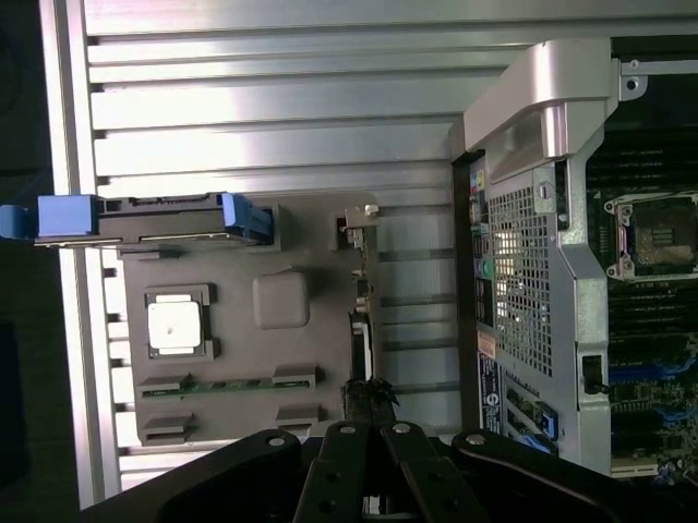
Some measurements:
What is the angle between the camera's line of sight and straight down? 2°
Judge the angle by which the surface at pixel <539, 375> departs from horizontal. 90°
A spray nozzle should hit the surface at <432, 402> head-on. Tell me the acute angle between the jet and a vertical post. 0°
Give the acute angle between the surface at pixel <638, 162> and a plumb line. 88°
